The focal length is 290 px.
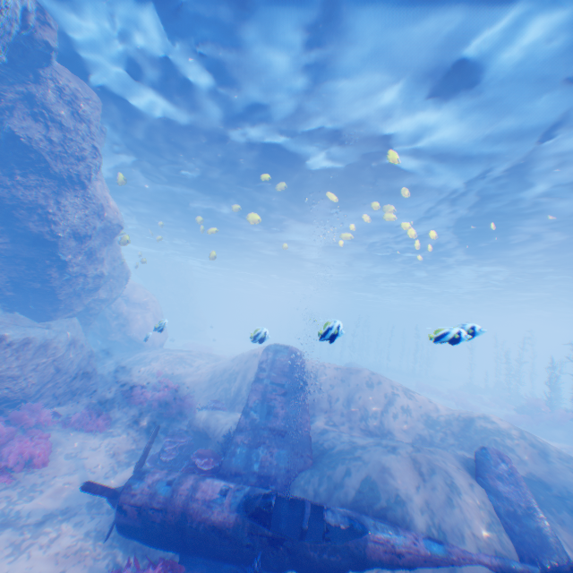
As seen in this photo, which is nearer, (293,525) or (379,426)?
(293,525)

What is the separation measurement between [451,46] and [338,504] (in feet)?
39.4

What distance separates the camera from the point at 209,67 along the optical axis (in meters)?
9.38

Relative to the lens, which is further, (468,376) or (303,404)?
(468,376)

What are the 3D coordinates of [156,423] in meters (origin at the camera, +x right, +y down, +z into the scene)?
(-5.61, 5.88, 12.33)

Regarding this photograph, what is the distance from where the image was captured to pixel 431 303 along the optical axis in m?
54.1

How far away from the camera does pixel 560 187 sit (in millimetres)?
12953

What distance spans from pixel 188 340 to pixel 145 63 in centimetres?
3997

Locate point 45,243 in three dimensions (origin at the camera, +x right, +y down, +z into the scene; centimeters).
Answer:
(-911, -164, 1082)

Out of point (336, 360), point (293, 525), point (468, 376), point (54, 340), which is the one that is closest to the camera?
point (293, 525)

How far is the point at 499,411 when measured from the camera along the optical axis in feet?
82.3

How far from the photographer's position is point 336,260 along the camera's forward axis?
32.3m

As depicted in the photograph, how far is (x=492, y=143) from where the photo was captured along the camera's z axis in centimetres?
1088

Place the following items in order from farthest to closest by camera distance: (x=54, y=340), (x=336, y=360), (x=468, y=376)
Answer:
(x=336, y=360) > (x=468, y=376) > (x=54, y=340)

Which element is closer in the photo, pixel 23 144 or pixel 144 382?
pixel 23 144

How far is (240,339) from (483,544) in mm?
57941

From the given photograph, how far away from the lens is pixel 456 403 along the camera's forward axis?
25047 mm

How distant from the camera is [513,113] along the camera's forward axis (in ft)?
30.8

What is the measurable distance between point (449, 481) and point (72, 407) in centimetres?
1416

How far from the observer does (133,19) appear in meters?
8.15

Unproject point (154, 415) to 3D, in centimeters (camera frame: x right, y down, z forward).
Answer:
(-586, 574, 1271)

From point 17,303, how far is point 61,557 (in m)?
10.4

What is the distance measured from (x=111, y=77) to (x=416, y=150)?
1205 cm
